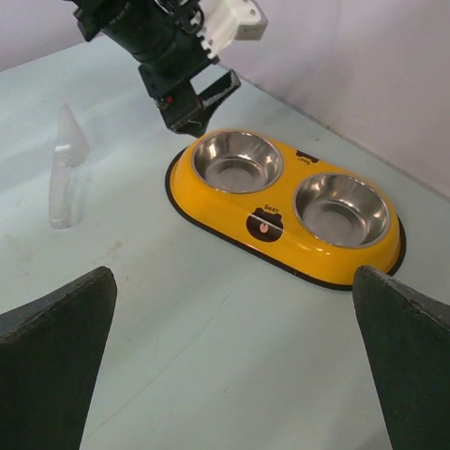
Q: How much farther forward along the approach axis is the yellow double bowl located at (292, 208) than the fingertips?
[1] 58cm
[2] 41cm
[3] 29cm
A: 3
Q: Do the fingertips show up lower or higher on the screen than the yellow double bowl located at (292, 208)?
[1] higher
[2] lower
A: 2
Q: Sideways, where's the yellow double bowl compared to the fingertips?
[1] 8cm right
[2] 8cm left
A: 1
